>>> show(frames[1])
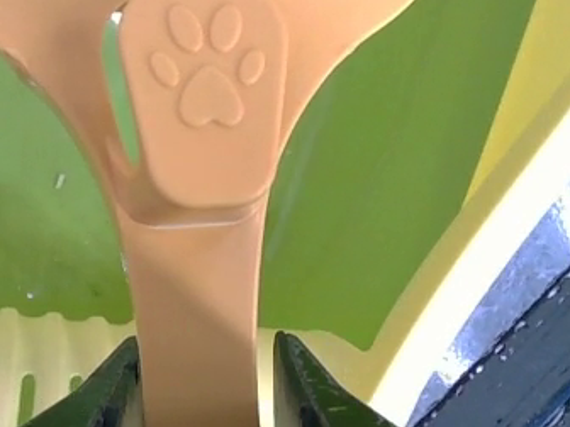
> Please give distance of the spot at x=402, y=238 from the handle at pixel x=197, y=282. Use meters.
Around 0.105 metres
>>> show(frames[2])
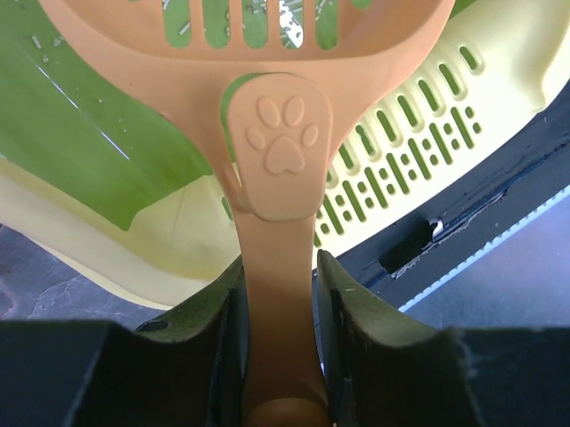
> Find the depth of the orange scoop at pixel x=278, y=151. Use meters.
Around 0.083 metres
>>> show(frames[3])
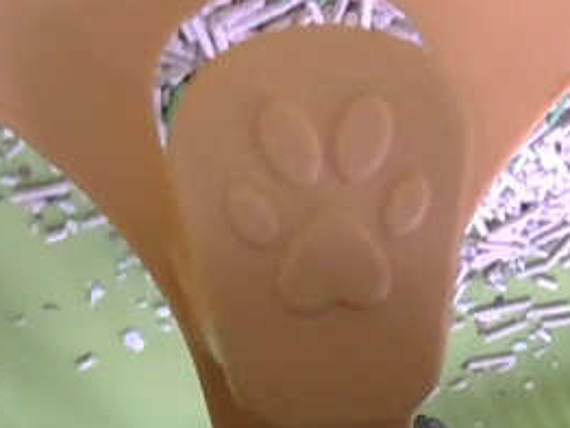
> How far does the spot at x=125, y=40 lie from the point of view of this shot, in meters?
Around 0.086 metres
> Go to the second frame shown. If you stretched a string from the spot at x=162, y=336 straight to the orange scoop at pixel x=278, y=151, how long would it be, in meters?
Around 0.047 metres
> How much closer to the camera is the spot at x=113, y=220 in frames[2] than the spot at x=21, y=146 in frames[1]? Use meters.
0.083 metres
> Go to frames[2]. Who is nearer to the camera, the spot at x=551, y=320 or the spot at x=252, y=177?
The spot at x=252, y=177
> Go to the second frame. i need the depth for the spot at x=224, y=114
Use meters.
Around 0.089 metres
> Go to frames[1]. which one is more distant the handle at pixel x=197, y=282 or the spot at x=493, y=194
The spot at x=493, y=194
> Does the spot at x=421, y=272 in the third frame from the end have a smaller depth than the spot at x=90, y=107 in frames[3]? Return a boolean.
False
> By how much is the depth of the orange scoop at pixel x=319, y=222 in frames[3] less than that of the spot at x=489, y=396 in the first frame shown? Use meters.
0.263 metres
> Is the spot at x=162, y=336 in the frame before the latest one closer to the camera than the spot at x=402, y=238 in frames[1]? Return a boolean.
True
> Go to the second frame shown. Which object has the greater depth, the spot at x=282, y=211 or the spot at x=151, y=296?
The spot at x=151, y=296
